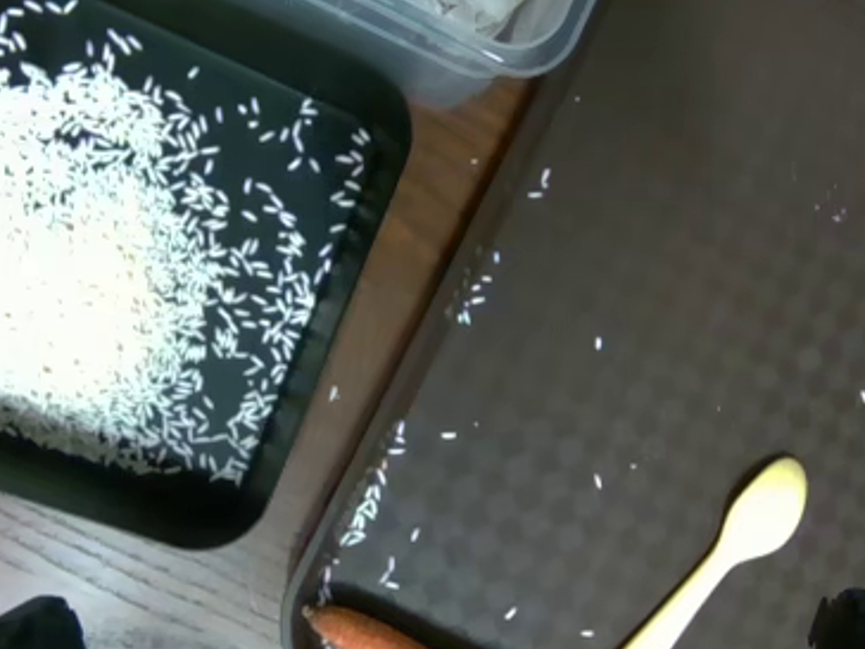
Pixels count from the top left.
<question>Which way must the camera pan, right or left, for the black tray located at <821, 158> to leave the frame without ever passing the middle?</question>
<answer>left</answer>
<question>Would the centre of the photo get closer to the black tray located at <821, 158> if the black tray located at <821, 158> were nudged slightly rightward?</question>
<answer>no</answer>
